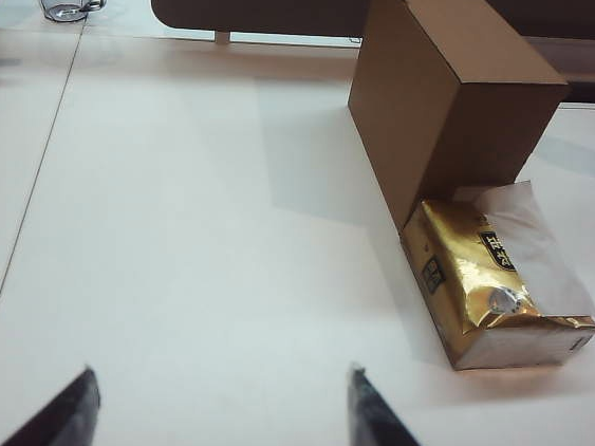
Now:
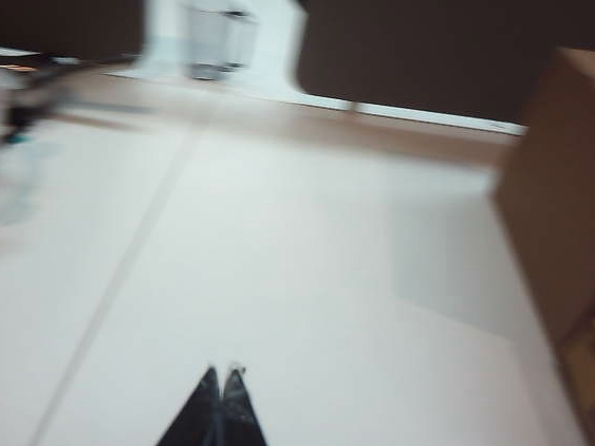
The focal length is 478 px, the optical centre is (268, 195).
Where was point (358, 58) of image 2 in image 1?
out of view
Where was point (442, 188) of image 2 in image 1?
[308, 106]
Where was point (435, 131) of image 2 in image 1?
[301, 52]
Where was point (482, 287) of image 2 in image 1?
[342, 187]
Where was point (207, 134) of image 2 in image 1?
[80, 80]
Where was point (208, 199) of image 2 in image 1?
[91, 145]
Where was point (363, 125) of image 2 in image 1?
[234, 54]
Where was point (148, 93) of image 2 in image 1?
[9, 43]
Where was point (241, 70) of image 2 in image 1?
[102, 8]
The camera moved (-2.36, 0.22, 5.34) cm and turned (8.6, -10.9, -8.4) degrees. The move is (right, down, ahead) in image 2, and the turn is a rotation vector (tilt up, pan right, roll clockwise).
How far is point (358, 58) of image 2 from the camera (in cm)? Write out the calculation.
Match in image 1: out of view, so can't triangulate
Depth by eye ≈ 63.6 cm
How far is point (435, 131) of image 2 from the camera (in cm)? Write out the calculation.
Match in image 1: (301, 52)
Lens distortion: small
With the camera's turn undone = (301, 52) rotated by (-8.6, 10.9, 8.4) degrees = (408, 137)
Shift in x = 408 - 435 = -27 px
Pixels from centre = 408 - 268 = 140 px
Depth = (focal length × move right - pixels from centre × move ahead) / shift = (478 × (-2.36) - 140 × 5.34) / (-27) = (-1128.08 - 747.6) / (-27) = -1875.68 / (-27) = 69.5 cm
